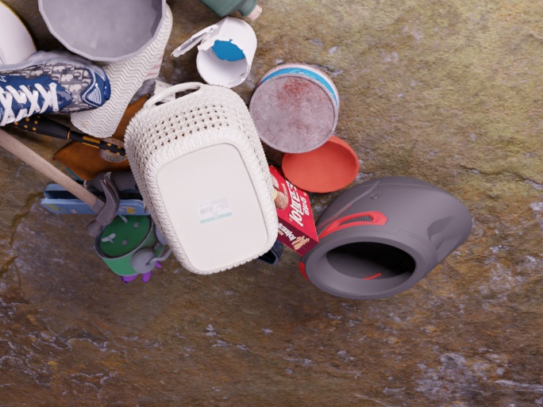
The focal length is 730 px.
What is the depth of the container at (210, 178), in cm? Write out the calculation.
Endpoints: (169, 86), (240, 265)
Actual size ≈ 26.2 cm
Apparent size = √((240 − 169)² + (265 − 86)²) = 193 px
Distance = focal length × actual size ÷ apparent size = 730 × 26.2 ÷ 193 = 99.1 cm
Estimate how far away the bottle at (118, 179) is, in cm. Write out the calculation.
Endpoints: (84, 184), (134, 179)
Actual size ≈ 8.9 cm
Apparent size = √((134 − 84)² + (184 − 179)²) = 50 px
Distance = focal length × actual size ÷ apparent size = 730 × 8.9 ÷ 50 = 129.9 cm
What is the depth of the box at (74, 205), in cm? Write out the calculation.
Endpoints: (40, 200), (144, 204)
Actual size ≈ 18.9 cm
Apparent size = √((144 − 40)² + (204 − 200)²) = 104 px
Distance = focal length × actual size ÷ apparent size = 730 × 18.9 ÷ 104 = 132.7 cm
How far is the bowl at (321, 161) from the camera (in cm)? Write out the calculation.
Endpoints: (288, 180), (356, 154)
Actual size ≈ 11.8 cm
Apparent size = √((356 − 288)² + (180 − 154)²) = 73 px
Distance = focal length × actual size ÷ apparent size = 730 × 11.8 ÷ 73 = 118.0 cm
